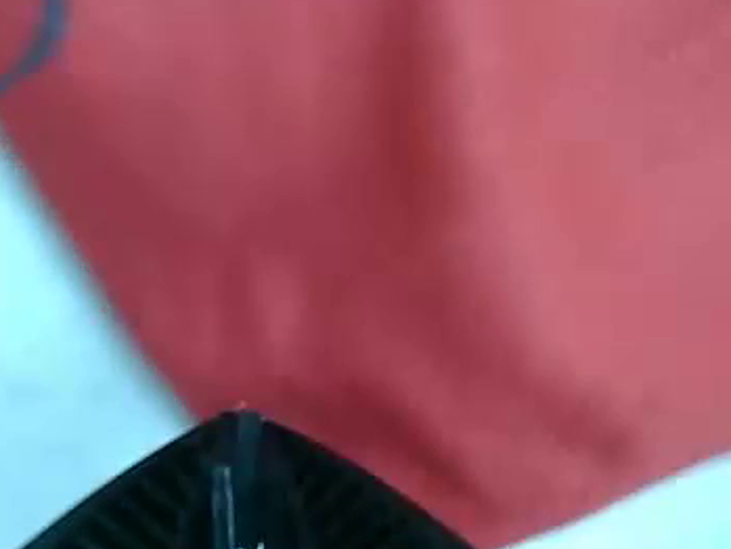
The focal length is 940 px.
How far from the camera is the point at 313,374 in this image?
0.15 m

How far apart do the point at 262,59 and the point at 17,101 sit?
0.04m

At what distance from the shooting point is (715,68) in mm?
161

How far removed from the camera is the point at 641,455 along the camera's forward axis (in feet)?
0.54

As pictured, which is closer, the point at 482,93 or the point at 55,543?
the point at 55,543

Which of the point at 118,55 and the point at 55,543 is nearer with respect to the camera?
the point at 55,543

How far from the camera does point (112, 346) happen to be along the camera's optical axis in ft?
0.51

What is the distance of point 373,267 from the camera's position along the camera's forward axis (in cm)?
15.1

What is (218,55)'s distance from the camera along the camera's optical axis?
148mm

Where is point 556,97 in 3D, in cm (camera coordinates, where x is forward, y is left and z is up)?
(15.5, -3.0, 2.8)

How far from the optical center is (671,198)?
0.532ft

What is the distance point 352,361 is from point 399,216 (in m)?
0.02

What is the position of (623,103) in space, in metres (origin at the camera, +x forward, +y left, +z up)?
(0.159, -0.042, 0.028)

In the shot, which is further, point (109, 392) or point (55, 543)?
point (109, 392)

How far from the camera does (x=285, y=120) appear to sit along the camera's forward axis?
0.494 feet

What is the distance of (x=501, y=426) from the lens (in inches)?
6.14

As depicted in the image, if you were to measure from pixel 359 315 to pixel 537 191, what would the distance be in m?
0.04

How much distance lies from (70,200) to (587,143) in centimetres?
8.4

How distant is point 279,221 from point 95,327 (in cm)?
3.6

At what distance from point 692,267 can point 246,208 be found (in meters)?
0.07

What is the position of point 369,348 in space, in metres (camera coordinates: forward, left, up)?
(0.152, -0.001, -0.012)
